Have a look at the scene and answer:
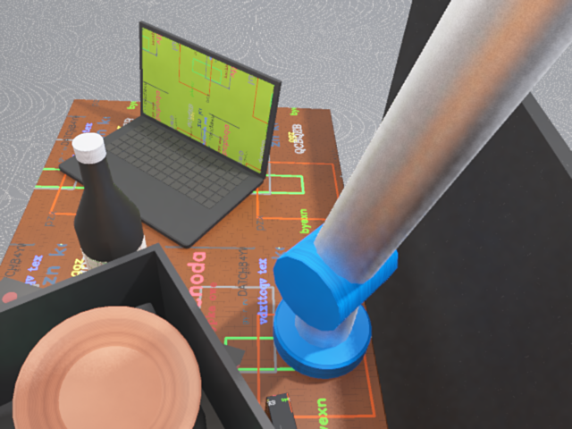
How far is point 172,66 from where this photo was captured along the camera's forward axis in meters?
0.935

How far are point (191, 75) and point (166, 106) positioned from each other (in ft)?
0.345

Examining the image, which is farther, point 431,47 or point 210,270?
point 210,270

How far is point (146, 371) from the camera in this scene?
1.734 feet

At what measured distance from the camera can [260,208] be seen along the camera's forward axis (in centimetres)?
90.0

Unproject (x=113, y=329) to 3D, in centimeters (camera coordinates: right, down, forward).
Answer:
(-18.1, 12.1, 53.4)

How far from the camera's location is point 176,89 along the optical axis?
3.140 ft

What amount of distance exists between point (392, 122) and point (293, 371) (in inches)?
16.09

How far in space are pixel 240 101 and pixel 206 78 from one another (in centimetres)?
7.9

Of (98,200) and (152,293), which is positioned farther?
(152,293)

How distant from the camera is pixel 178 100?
0.967m

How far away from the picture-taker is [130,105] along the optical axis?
1.091 m

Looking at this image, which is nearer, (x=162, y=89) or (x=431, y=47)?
(x=431, y=47)

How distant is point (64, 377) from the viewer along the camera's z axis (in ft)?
1.644

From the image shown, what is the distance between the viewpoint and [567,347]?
49.1cm

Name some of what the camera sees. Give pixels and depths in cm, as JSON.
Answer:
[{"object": "laptop", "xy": [190, 137], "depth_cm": 99.4}]

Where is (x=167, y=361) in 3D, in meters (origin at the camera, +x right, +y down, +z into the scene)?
(-0.125, 0.155, 0.535)

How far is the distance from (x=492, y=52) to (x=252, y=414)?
1.207ft
